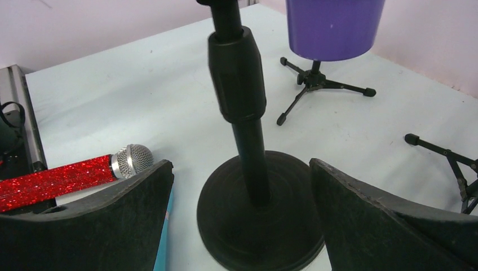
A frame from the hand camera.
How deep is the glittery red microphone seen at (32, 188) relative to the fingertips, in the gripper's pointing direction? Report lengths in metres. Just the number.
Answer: 0.063
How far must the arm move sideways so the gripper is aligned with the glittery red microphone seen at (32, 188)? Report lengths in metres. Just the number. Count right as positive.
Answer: -0.270
